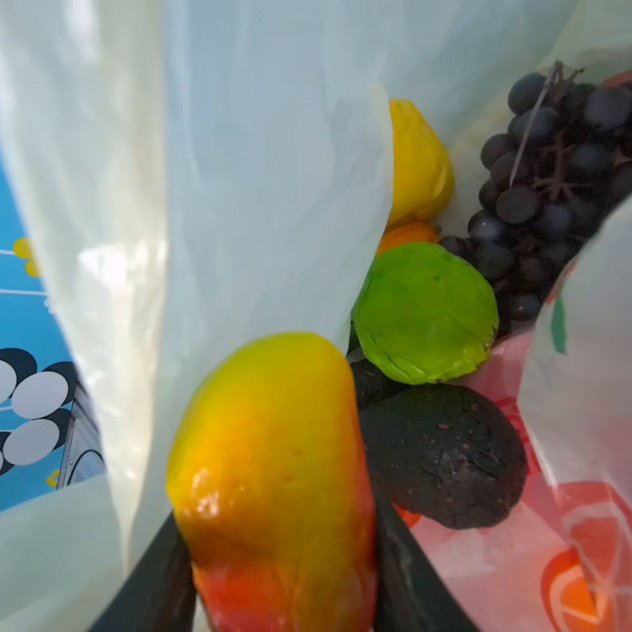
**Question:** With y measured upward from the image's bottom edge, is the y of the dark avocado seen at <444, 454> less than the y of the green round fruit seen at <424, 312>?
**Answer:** yes

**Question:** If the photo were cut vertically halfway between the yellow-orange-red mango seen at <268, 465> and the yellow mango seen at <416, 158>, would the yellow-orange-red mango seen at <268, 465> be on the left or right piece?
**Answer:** left

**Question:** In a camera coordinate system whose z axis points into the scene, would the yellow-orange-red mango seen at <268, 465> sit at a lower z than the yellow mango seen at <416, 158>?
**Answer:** yes

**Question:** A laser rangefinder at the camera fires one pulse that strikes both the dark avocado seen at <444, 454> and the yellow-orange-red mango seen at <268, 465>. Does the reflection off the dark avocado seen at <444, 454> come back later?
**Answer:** yes

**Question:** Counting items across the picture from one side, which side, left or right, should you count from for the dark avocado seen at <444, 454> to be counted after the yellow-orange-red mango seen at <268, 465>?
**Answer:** left

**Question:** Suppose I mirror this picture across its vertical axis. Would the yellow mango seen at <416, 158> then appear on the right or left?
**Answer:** left

